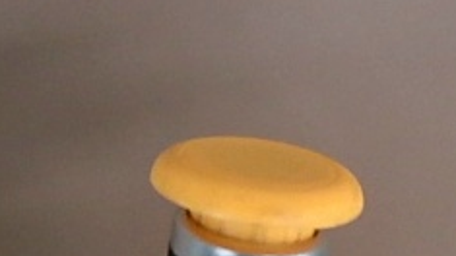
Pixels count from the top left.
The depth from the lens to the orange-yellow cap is 5 inches.
